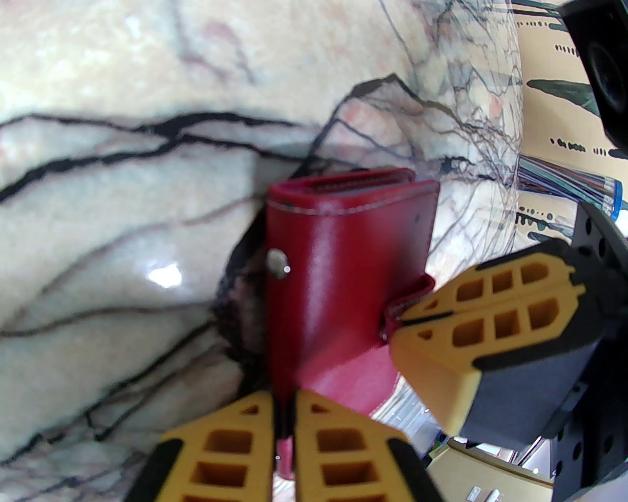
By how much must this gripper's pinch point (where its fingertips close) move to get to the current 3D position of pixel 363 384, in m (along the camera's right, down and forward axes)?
(0.036, 0.009, 0.022)

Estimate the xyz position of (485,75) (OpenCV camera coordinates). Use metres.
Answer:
(0.158, -0.130, 0.193)

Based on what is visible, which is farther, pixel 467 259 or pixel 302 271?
pixel 467 259

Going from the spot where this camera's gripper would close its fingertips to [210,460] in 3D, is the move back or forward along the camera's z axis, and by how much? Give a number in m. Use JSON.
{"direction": "back", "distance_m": 0.037}

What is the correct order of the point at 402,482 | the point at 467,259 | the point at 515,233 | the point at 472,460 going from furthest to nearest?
the point at 472,460, the point at 515,233, the point at 467,259, the point at 402,482

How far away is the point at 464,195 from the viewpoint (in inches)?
7.43

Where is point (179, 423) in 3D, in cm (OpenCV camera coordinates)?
(-2.8, 4.9, 7.4)

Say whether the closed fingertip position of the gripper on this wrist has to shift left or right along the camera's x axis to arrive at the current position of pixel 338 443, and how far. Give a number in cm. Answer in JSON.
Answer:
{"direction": "right", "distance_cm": 1.9}

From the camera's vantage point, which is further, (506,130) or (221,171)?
(506,130)

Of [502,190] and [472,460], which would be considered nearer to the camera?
[502,190]

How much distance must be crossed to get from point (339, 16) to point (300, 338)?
0.090m

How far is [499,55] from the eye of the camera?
230mm

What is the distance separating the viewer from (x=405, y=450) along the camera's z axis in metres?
0.054

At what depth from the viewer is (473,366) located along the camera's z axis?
0.067 metres

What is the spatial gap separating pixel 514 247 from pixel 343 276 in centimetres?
64.5

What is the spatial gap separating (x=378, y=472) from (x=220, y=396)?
0.160 feet

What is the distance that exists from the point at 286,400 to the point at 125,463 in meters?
0.051

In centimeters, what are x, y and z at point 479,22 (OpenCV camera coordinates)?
(15.3, -17.2, 17.3)

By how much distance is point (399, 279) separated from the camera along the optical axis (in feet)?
0.341

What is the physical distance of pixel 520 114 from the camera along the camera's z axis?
37.8cm

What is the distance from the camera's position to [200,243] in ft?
0.220

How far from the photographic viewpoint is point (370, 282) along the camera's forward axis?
0.091 metres

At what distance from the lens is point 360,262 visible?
0.274 feet

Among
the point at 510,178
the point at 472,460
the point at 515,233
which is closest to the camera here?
the point at 510,178

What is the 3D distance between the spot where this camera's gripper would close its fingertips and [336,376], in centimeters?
2.3

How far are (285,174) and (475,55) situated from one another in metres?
0.199
